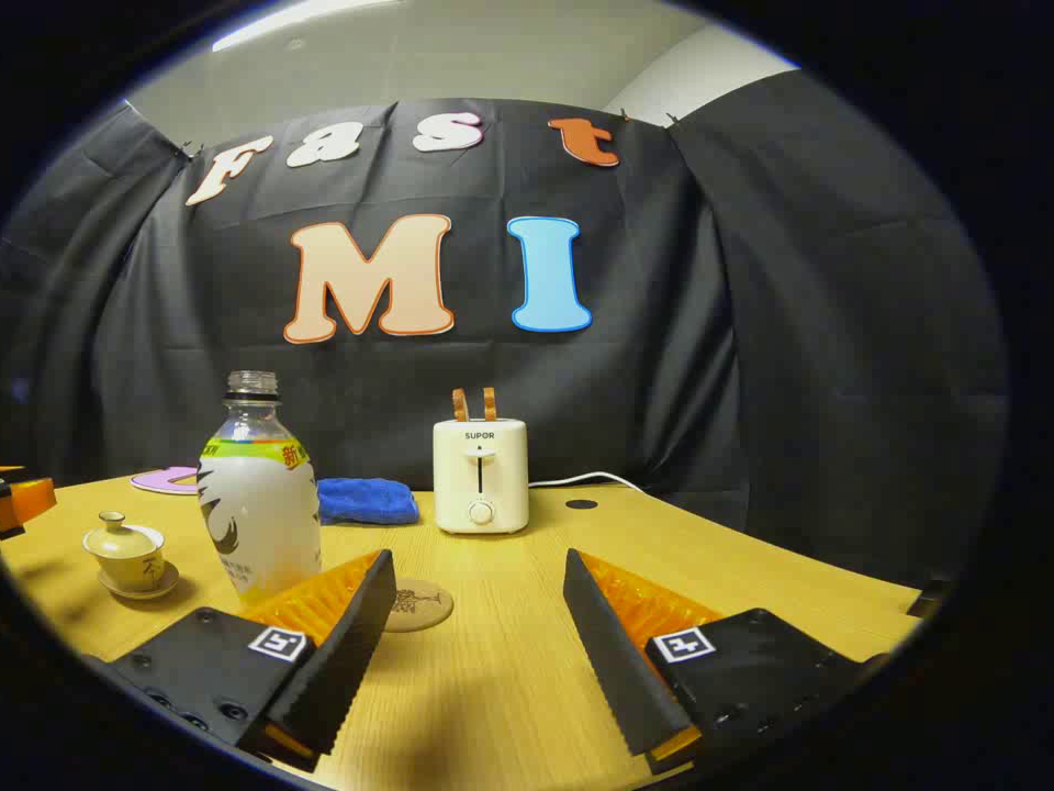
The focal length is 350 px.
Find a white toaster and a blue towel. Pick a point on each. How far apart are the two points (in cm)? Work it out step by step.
White toaster: at (481, 475), depth ≈ 47.3 cm
Blue towel: at (365, 500), depth ≈ 52.3 cm
Gap across the image ≈ 19.8 cm
Depth gap = 52.3 - 47.3 = 5.0 cm
Straight-line distance = √(gap across the image² + depth gap²) = √(19.8² + 5.0²) = 20.4 cm
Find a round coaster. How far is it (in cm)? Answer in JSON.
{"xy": [419, 605], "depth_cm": 26.5}
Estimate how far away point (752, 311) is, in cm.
66.8
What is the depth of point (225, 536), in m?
0.112
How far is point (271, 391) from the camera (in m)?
0.150
